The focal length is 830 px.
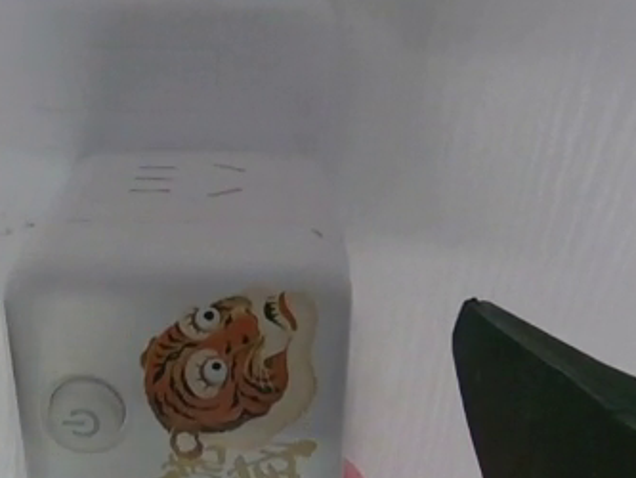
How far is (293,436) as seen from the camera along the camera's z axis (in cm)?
14.0

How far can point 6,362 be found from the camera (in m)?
0.229

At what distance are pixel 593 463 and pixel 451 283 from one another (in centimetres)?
13.2

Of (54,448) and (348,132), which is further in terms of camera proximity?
(348,132)

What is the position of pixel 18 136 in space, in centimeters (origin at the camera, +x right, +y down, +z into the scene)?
(-6.4, -2.2, 16.9)

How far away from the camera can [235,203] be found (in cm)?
15.0

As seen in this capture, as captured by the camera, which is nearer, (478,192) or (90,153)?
(90,153)

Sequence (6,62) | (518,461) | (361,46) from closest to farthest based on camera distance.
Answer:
(518,461)
(6,62)
(361,46)

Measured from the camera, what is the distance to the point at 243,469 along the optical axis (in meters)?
0.142

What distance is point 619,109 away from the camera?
0.700 feet

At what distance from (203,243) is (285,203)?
0.075 feet

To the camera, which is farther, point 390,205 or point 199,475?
point 390,205

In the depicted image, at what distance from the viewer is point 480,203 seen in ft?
0.724

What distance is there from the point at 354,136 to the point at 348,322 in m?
0.083

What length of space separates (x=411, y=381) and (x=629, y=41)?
0.350 ft

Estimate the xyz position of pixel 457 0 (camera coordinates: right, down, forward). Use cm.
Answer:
(3.3, -5.7, 19.9)

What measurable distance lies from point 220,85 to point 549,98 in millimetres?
86

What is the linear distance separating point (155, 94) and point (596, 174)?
0.117 meters

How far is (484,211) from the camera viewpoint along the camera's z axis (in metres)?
0.222

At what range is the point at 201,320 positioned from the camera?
0.429 ft

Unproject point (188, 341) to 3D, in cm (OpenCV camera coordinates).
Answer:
(-2.1, 1.6, 13.2)

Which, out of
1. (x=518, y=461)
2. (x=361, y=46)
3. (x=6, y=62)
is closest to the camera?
(x=518, y=461)

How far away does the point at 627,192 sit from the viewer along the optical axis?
22.2cm
